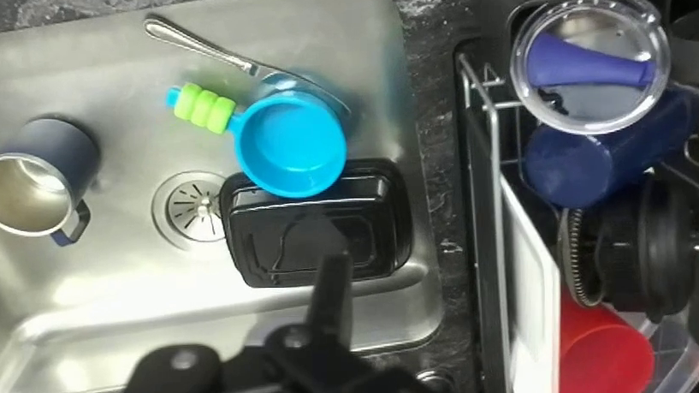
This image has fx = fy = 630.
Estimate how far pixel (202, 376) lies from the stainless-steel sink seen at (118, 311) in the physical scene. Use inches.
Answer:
Looks like 30.6 in.
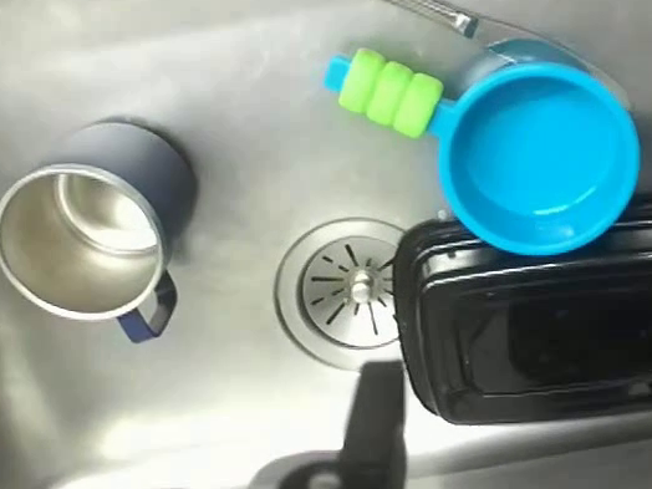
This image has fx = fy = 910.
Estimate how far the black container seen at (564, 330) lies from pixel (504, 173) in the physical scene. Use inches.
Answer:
Looks like 4.2 in.
